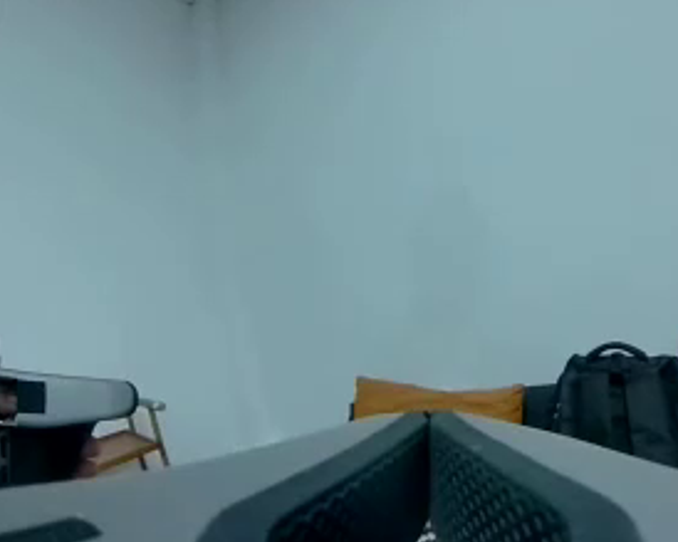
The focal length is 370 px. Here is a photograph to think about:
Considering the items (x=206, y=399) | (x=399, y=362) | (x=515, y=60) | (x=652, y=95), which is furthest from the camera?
(x=206, y=399)

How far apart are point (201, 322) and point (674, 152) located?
64.55 inches

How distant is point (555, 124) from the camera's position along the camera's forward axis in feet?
2.596

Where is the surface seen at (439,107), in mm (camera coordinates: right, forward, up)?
(269, 967, 464)

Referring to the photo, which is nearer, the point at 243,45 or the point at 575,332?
the point at 575,332

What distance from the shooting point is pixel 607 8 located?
662 millimetres

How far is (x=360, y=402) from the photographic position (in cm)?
102.7

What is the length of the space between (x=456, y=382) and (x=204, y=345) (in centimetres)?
97.2

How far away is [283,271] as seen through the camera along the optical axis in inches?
53.21

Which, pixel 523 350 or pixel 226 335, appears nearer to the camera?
pixel 523 350

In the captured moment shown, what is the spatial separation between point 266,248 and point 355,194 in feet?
1.391

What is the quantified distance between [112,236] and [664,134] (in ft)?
5.463

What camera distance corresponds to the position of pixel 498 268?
3.007 feet

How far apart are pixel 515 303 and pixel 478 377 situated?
9.48 inches

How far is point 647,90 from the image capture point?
25.18 inches

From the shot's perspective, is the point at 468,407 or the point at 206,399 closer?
the point at 468,407

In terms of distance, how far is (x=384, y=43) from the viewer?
1.042 m

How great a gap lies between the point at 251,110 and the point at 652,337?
4.944 feet

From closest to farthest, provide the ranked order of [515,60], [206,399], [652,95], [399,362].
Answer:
[652,95] → [515,60] → [399,362] → [206,399]

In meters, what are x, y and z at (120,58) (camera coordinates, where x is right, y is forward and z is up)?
(-0.865, 1.257, 0.765)

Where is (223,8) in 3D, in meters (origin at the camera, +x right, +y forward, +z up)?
(-0.560, 1.448, 1.121)

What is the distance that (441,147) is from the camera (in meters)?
0.975

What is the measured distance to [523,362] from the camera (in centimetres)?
89.8
